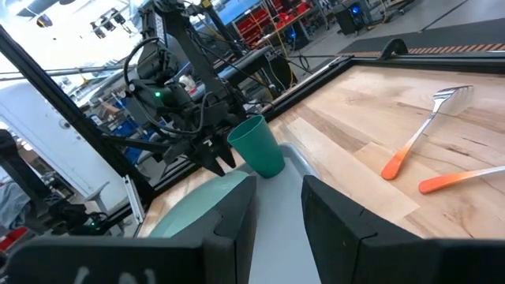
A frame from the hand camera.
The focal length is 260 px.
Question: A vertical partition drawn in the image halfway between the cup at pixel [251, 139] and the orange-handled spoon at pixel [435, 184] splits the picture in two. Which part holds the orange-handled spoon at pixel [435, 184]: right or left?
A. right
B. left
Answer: A.

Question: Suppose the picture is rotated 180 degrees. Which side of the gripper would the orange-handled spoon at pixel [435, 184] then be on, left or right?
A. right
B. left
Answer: B.

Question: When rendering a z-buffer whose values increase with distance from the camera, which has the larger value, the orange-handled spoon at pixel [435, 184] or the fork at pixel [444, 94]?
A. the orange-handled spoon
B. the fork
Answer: B.

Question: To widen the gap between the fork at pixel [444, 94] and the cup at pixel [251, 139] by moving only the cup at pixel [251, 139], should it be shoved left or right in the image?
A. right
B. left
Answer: B.

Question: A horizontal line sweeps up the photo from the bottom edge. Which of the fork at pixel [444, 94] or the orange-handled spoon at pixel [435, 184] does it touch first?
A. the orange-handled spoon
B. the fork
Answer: A.

